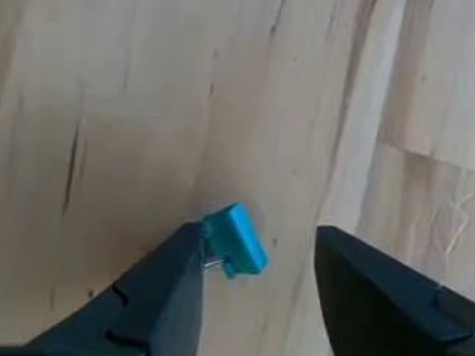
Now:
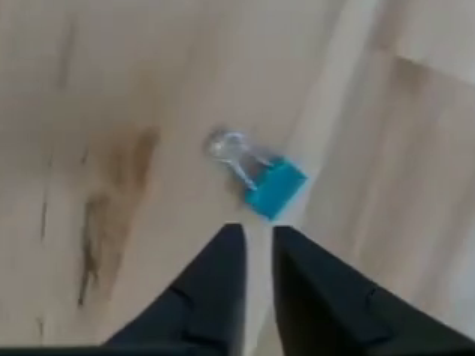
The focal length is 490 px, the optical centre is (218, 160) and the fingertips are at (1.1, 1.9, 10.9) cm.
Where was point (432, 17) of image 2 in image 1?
[434, 111]
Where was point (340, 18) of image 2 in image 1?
[350, 117]
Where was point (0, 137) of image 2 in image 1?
out of view
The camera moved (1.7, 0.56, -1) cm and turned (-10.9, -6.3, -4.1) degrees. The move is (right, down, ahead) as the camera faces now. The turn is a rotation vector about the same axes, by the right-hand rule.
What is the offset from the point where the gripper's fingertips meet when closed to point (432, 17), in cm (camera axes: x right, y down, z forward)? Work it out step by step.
Same point in image 1: (434, 111)
Lens distortion: small
Without the rotation = (434, 111) rotated by (10.9, 6.3, 4.1) degrees = (518, 27)
Parallax in x = 518 − 432 = 86 px
Pixels from centre = 518 − 218 = 300 px
Depth = (focal length × move right − pixels from centre × move ahead) / parallax = (490 × 1.7 − 300 × (-1)) / 86 = (833 − (-300)) / 86 = 1133 / 86 = 13.2 cm
Right of the camera = (x − centre x) × depth / focal length = (432 − 218) × 13.2 / 490 = 5.8 cm
Down from the camera = (y − centre y) × depth / focal length = (17 − 160) × 13.2 / 490 = -3.9 cm
Offset = (right, down, depth) − fingertips = (5.8, -3.9, 13.2) − (1.1, 1.9, 10.9) = (4.7, -5.8, 2.3) cm
Would closing now pinch that exact spot? no
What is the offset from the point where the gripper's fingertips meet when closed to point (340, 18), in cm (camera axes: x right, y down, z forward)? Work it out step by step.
Same point in image 1: (350, 117)
Lens distortion: small
Without the rotation = (350, 117) rotated by (10.9, 6.3, 4.1) degrees = (422, 29)
Parallax in x = 422 − 340 = 82 px
Pixels from centre = 422 − 218 = 204 px
Depth = (focal length × move right − pixels from centre × move ahead) / parallax = (490 × 1.7 − 204 × (-1)) / 82 = (833 − (-204)) / 82 = 1037 / 82 = 12.6 cm
Right of the camera = (x − centre x) × depth / focal length = (340 − 218) × 12.6 / 490 = 3.1 cm
Down from the camera = (y − centre y) × depth / focal length = (18 − 160) × 12.6 / 490 = -3.7 cm
Offset = (right, down, depth) − fingertips = (3.1, -3.7, 12.6) − (1.1, 1.9, 10.9) = (2.0, -5.6, 1.7) cm
Would closing now pinch that exact spot? no
